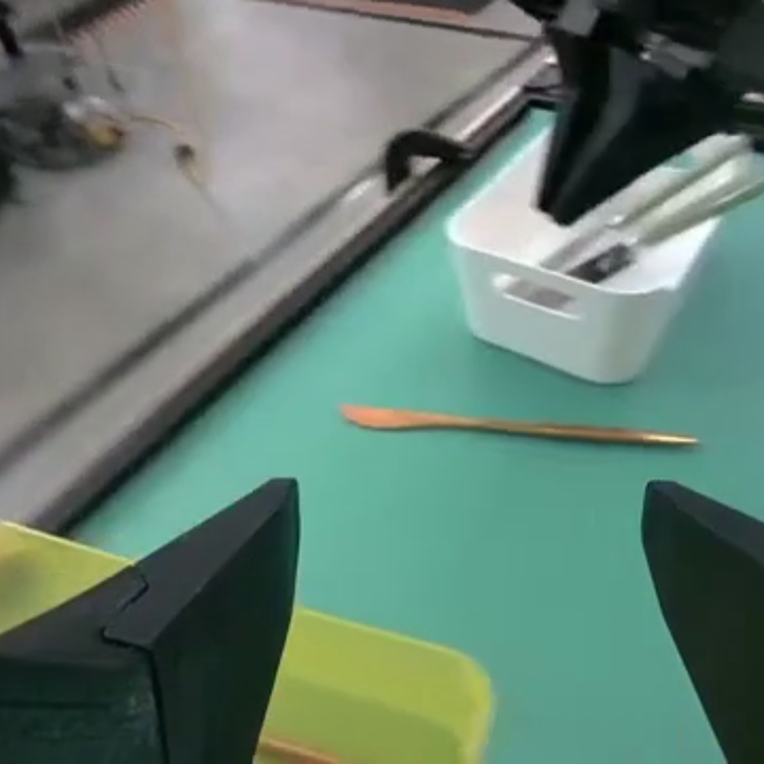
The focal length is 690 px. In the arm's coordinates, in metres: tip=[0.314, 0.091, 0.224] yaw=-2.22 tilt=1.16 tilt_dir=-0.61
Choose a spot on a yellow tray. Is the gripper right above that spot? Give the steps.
Yellow tray: pixel (385, 701)
Spot straight below the gripper: below the image
Offset right in the image: about -0.040 m
Offset up in the image: about 0.056 m
Image right, in the arm's axes = (cos(yaw), sin(yaw)) = (cos(-2.22), sin(-2.22)) = (-0.605, -0.797)
Image up, in the arm's axes = (-sin(yaw), cos(yaw)) = (0.797, -0.605)
Move = offset right * image right + offset up * image up = -0.040 * (-0.605, -0.797) + 0.056 * (0.797, -0.605) = (0.069, -0.002) m
Goal = tip + move = (0.314, 0.091) + (0.069, -0.002) = (0.383, 0.089) m
Length of the move = sqrt(0.069^2 + (-0.002)^2) = 0.069 m
Lined up (within 0.02 m)? 0.069 >= 0.02, so no
